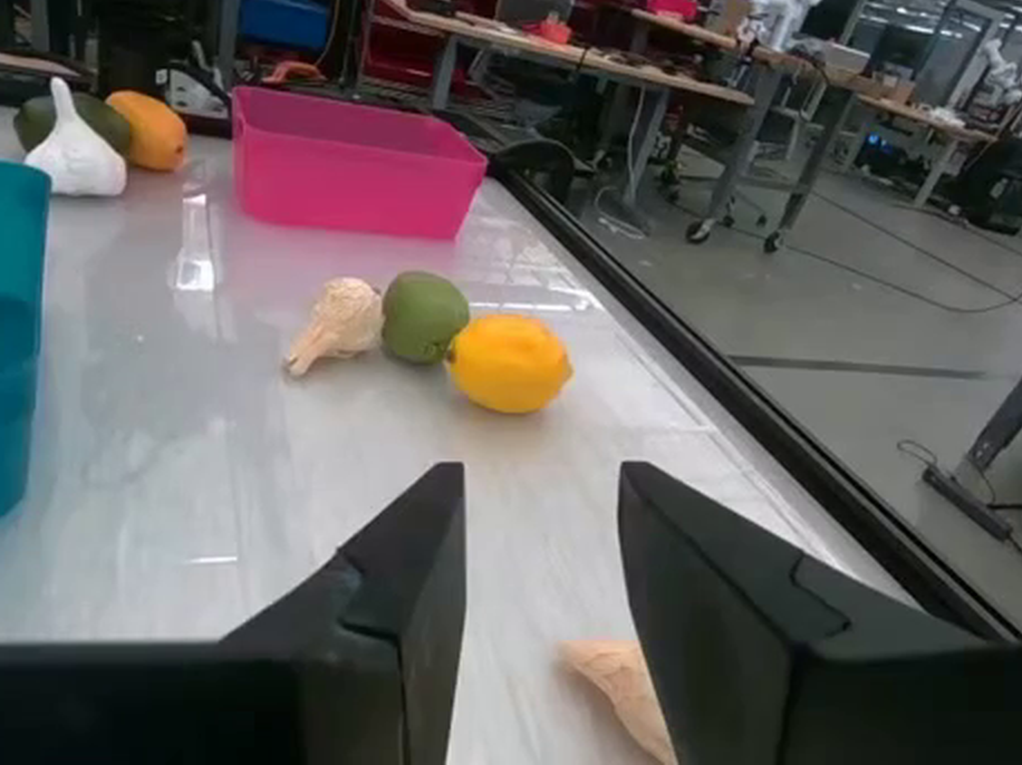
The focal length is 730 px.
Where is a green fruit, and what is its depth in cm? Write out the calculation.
Location: (427, 306)
Edge pixels: (401, 358), (441, 278)
Size in the image = √((441 − 401)² + (358 − 278)²) = 89 px
Physical size ≈ 5.0 cm
Distance from the camera = focal length × physical size ÷ size in the image = 730 × 5.0 ÷ 89 = 41.0 cm
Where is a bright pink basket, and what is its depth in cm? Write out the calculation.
Location: (346, 166)
Edge pixels: (235, 151), (475, 187)
Size in the image = √((475 − 235)² + (187 − 151)²) = 243 px
Physical size ≈ 17.6 cm
Distance from the camera = focal length × physical size ÷ size in the image = 730 × 17.6 ÷ 243 = 52.9 cm
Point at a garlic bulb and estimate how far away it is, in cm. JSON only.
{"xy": [83, 166], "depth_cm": 46.8}
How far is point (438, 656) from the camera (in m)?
0.076
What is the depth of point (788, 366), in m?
2.657
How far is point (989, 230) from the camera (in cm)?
528.5
